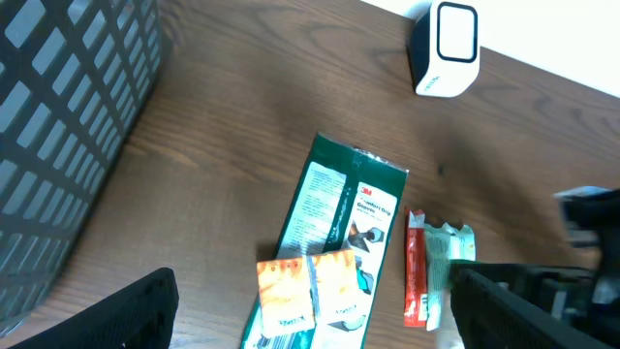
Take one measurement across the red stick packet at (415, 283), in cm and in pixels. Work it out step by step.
Physical span: about 14.5 cm
Opposite edges: (415, 211), (415, 326)
Span in pixels = 326 - 211 = 115 px
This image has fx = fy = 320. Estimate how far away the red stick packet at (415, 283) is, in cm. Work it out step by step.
Distance from the camera = focal length * physical span / span in pixels = 320 * 14.5 / 115 = 40.3 cm
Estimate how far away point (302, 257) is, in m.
0.348
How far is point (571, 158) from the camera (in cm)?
55.6
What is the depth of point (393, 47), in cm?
51.9
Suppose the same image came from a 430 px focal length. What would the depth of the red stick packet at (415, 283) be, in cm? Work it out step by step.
Distance from the camera = focal length * physical span / span in pixels = 430 * 14.5 / 115 = 54.2 cm
